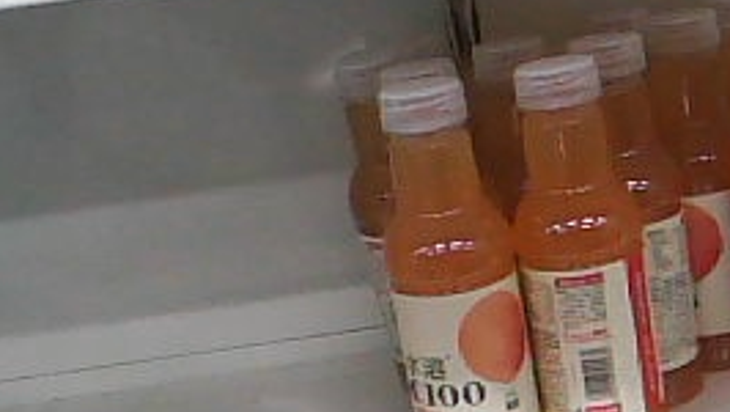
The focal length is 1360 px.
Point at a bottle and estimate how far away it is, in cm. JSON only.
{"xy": [577, 226], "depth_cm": 63.6}
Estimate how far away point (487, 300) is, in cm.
63.7
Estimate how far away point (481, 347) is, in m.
0.643
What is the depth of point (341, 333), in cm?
87.9
